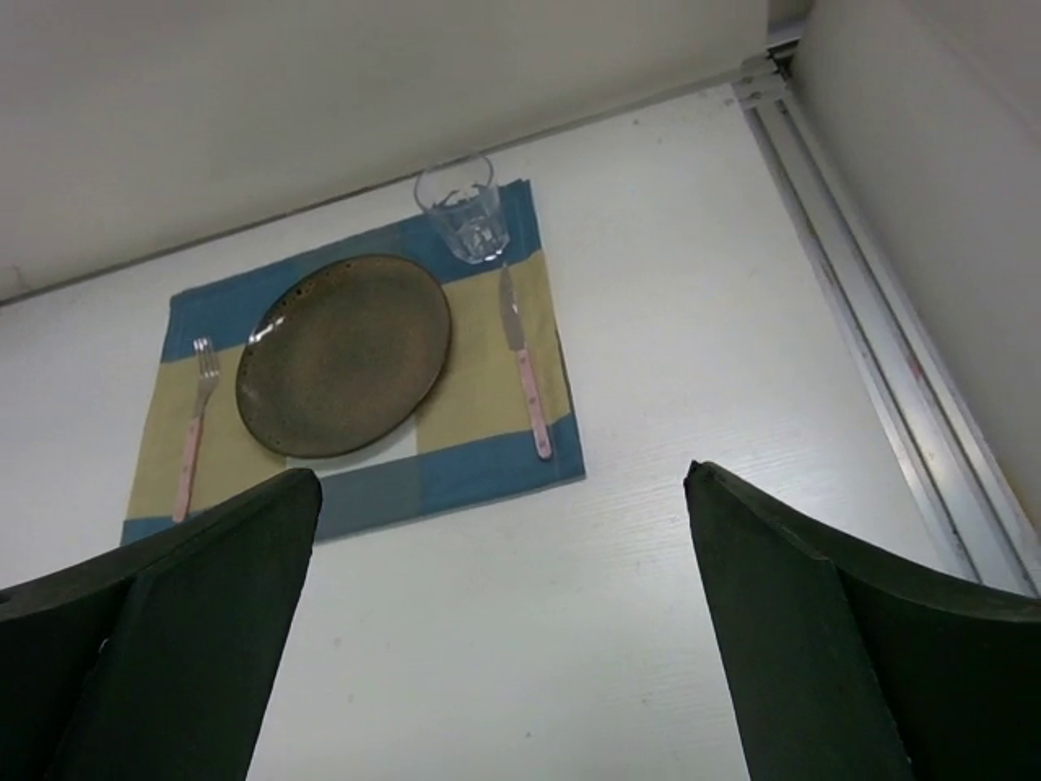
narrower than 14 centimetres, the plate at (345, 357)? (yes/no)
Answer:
No
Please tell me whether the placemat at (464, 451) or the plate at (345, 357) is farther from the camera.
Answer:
plate
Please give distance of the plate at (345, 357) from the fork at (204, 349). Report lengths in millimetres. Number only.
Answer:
197
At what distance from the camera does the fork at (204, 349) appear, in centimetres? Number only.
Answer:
73.7
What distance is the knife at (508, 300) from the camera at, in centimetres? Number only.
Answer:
65.0
